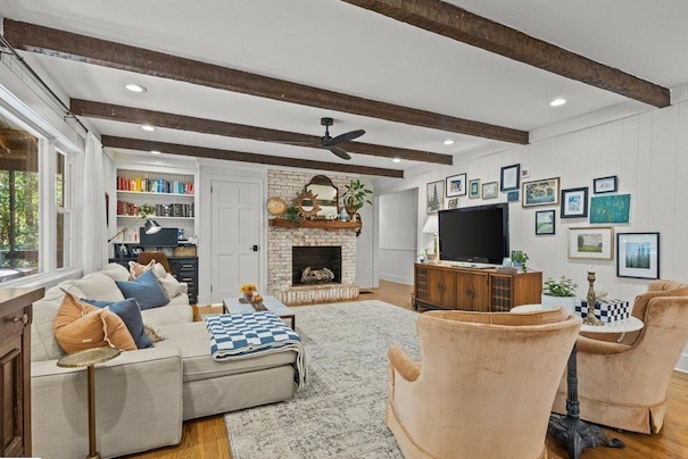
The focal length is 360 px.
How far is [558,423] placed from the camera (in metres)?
2.09

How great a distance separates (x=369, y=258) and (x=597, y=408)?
6.10m

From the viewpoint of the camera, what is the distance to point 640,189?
3.53 meters

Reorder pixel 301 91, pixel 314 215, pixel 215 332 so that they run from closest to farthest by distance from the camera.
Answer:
pixel 215 332, pixel 301 91, pixel 314 215

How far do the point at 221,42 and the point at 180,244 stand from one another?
416 centimetres

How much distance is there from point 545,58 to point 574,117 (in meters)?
2.11

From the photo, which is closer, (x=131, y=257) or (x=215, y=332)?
(x=215, y=332)

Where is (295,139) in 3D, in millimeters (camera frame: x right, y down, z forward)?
(-644, -1189, 4754)

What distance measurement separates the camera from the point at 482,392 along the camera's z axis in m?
1.40

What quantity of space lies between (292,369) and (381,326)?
7.25ft

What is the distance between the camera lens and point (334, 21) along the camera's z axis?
2.24m

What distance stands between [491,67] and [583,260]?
2568mm

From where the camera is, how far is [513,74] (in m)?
2.97

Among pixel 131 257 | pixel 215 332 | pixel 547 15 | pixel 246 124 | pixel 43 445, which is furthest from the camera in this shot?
pixel 131 257

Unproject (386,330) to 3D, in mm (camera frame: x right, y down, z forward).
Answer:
(519, 1244, 4409)

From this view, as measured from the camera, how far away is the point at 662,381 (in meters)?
2.09

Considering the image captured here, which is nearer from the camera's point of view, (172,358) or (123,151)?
(172,358)

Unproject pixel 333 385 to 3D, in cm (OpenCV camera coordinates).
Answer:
(-8, 121, 277)

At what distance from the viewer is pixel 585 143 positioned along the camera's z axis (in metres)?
4.06

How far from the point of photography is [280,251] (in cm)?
668

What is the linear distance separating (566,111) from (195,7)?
12.4 ft

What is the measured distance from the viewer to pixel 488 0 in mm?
2025

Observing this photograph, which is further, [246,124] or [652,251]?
[246,124]
